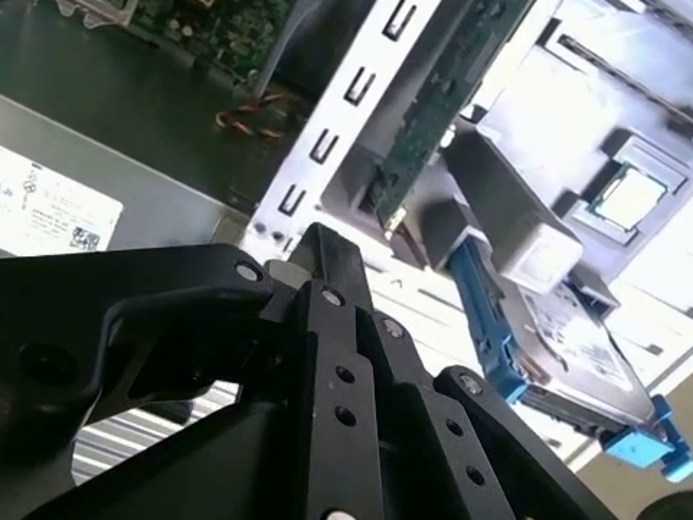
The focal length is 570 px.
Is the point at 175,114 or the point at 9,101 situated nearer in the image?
the point at 9,101

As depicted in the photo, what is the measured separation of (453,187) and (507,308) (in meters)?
0.100

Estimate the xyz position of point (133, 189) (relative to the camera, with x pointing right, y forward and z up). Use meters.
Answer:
(-0.079, 0.207, 0.026)

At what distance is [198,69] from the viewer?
0.329 meters

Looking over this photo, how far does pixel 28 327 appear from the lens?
2.76 inches

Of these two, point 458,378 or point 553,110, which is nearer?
point 458,378

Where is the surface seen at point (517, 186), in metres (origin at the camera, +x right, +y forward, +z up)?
(0.083, 0.283, 0.035)

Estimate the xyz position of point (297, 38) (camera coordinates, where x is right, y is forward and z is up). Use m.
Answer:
(-0.016, 0.186, 0.072)

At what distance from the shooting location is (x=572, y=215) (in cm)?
37.9

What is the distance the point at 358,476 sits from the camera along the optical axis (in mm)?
71

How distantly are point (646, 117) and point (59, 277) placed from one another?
0.367 meters

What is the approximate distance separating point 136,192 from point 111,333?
0.138 metres

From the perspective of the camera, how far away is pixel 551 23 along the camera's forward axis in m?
0.316

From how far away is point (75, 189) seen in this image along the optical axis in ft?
0.674

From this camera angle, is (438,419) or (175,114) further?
(175,114)

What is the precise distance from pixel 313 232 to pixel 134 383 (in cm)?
7.2

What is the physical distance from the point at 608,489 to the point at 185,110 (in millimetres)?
1963

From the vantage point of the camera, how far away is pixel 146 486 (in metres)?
0.063

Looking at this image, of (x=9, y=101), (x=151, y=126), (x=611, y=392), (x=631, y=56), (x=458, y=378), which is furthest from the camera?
(x=631, y=56)

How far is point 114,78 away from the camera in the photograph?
9.93 inches

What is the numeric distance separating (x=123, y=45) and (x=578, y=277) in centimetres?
31.1

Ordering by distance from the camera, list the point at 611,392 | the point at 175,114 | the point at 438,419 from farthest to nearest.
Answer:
the point at 611,392 > the point at 175,114 > the point at 438,419

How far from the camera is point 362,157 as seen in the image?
356 millimetres
